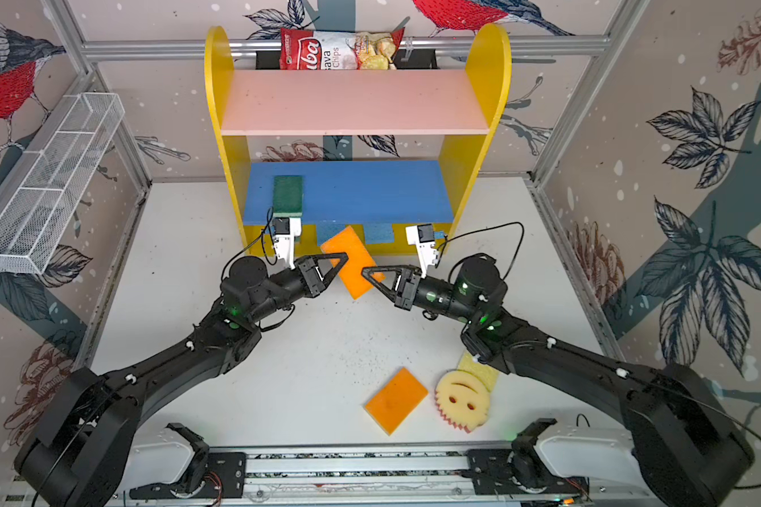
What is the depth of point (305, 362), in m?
0.893
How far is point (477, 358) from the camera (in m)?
0.632
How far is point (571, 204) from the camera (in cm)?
112.3
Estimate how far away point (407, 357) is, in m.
0.888
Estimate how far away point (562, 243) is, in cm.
114.4
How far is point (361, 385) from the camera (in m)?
0.855
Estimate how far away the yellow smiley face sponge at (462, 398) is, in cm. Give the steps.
Physical span ≈ 10.7 cm
Endpoints: (443, 417), (481, 379)
Span in pixels = √((481 − 443)² + (417 − 379)²) = 54 px
Focal length ≈ 410 px
Depth = focal length × physical span ÷ span in pixels = 410 × 10.7 ÷ 54 = 81.2 cm
